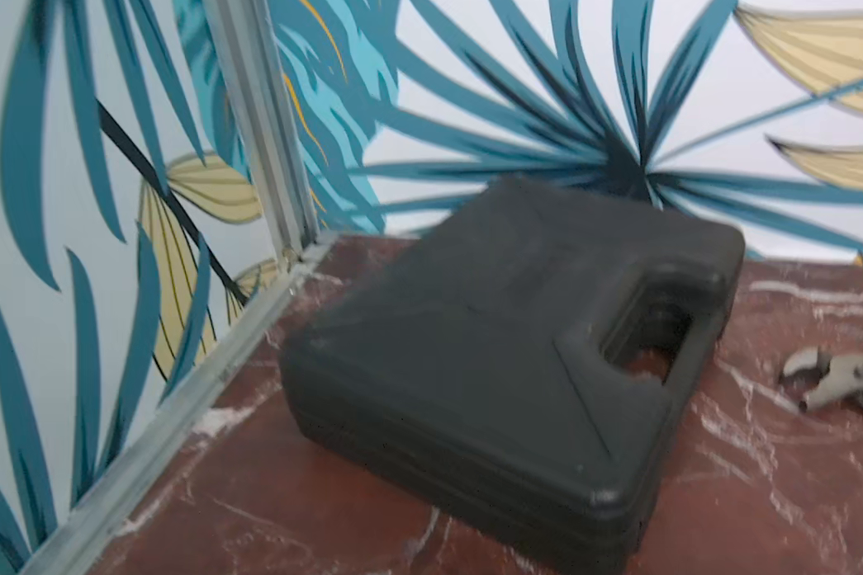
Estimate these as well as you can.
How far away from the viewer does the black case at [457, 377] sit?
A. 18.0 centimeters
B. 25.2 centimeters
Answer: B.
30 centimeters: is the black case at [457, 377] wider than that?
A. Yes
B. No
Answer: B.
